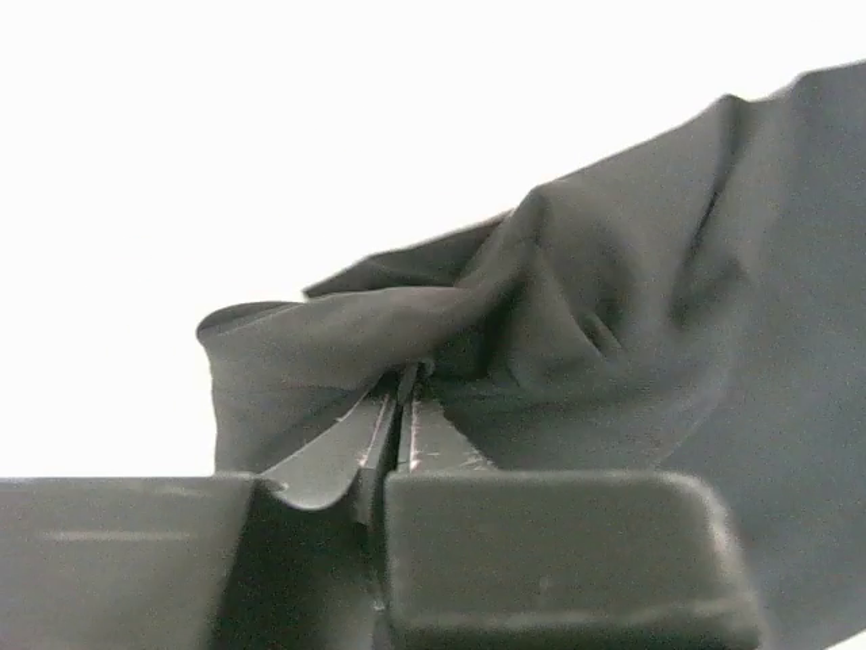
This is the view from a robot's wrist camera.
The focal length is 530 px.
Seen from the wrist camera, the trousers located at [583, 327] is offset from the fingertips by 5.5 cm to the right.
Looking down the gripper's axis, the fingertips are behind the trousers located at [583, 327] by 2.5 cm.
